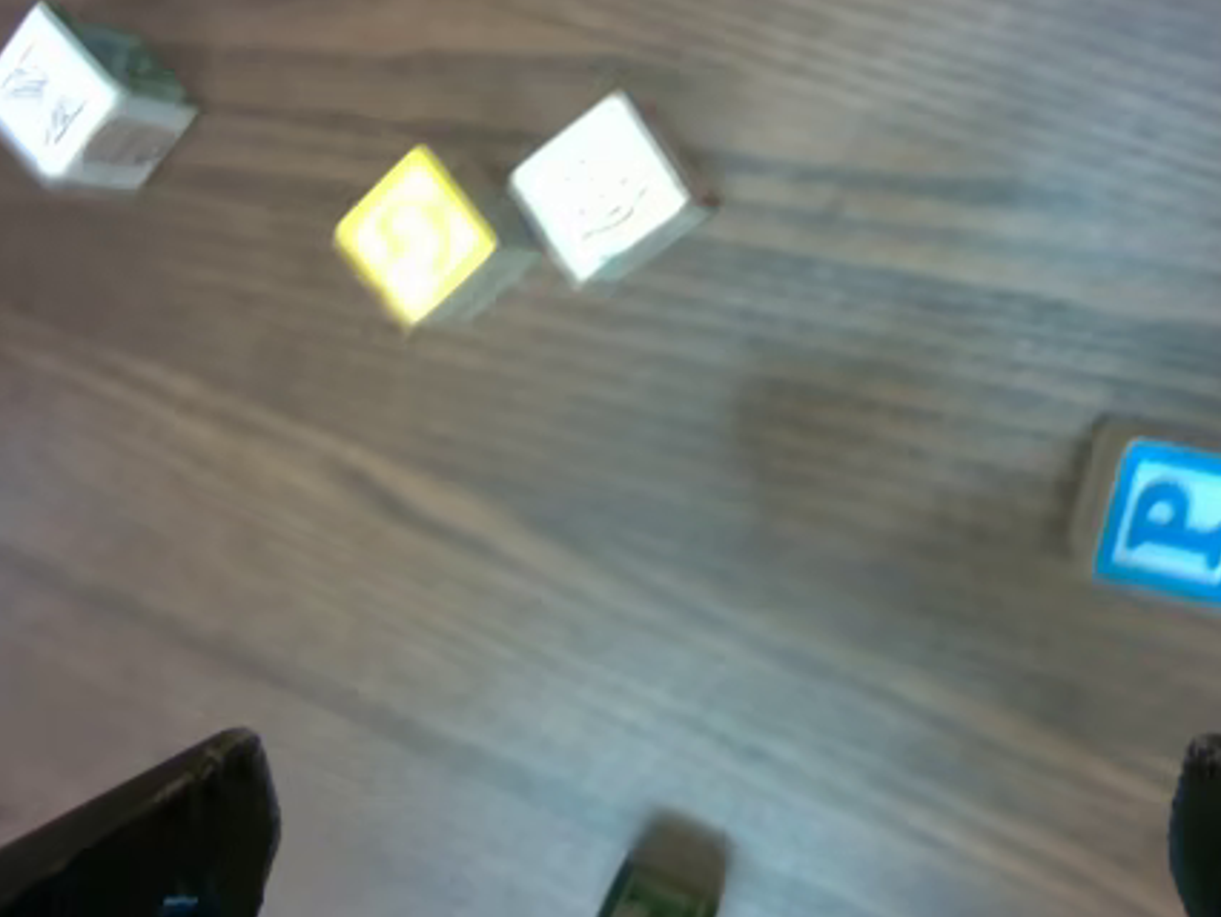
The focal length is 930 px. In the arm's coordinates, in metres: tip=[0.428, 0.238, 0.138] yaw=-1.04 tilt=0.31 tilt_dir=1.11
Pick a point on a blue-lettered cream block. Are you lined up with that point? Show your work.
Blue-lettered cream block: at (1173, 505)
Going straight down, the gripper lands at: (817, 489)
Error right in the image: about 0.074 m
Error up in the image: about 0.008 m
Image right, in the arm's axes = (cos(yaw), sin(yaw)) = (cos(-1.04), sin(-1.04)) = (0.506, -0.862)
Image up, in the arm's axes = (-sin(yaw), cos(yaw)) = (0.862, 0.506)
Move = error right * image right + error up * image up = 0.074 * (0.506, -0.862) + 0.008 * (0.862, 0.506) = (0.044, -0.060) m
New position = tip + move = (0.428, 0.238) + (0.044, -0.060) = (0.472, 0.178) m
Length of the move = sqrt(0.044^2 + (-0.060)^2) = 0.074 m
Lined up (within 0.02 m)? 0.074 >= 0.02, so no
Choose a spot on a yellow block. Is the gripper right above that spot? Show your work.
Yellow block: at (417, 242)
Going straight down, the gripper lands at: (817, 489)
Error right in the image: about -0.090 m
Error up in the image: about 0.060 m
Image right, in the arm's axes = (cos(yaw), sin(yaw)) = (cos(-1.04), sin(-1.04)) = (0.506, -0.862)
Image up, in the arm's axes = (-sin(yaw), cos(yaw)) = (0.862, 0.506)
Move = error right * image right + error up * image up = -0.090 * (0.506, -0.862) + 0.060 * (0.862, 0.506) = (0.006, 0.108) m
New position = tip + move = (0.428, 0.238) + (0.006, 0.108) = (0.434, 0.346) m
Length of the move = sqrt(0.006^2 + 0.108^2) = 0.108 m
Lined up (within 0.02 m)? 0.108 >= 0.02, so no
